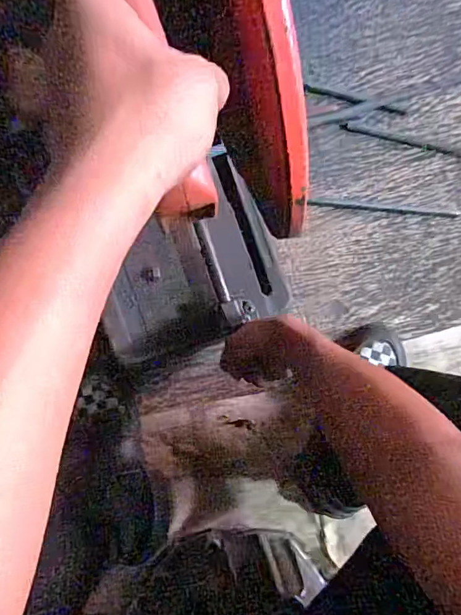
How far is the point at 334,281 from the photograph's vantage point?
2.295 feet

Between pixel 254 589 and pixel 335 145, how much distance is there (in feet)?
2.060

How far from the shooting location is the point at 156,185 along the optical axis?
184mm

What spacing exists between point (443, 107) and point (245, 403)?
553 mm

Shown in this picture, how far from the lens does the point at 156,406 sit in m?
0.642

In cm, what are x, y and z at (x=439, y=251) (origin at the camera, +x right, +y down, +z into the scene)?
(32.4, -8.1, 71.5)

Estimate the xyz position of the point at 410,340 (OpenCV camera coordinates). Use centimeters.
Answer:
(27.3, 5.4, 69.1)

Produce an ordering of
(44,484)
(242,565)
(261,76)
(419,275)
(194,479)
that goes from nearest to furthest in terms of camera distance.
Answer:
(44,484) < (261,76) < (242,565) < (194,479) < (419,275)

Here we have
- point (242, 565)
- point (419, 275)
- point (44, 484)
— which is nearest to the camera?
point (44, 484)

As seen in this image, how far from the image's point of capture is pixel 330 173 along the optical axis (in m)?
0.717

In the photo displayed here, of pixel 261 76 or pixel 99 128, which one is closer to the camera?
pixel 99 128

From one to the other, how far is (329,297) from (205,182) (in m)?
0.489

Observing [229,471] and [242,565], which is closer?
[242,565]

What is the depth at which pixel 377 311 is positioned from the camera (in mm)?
695

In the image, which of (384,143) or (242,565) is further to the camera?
(384,143)

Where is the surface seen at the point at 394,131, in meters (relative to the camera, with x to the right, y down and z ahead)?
(0.253, -0.265, 0.730)

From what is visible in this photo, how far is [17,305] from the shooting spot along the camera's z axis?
0.475 feet

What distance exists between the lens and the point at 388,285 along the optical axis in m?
0.703

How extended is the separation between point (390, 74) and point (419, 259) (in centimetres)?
28.9

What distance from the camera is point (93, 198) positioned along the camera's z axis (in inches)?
6.36

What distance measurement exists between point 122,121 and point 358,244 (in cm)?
58.3

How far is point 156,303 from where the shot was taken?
627 millimetres

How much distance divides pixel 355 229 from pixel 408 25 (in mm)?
330
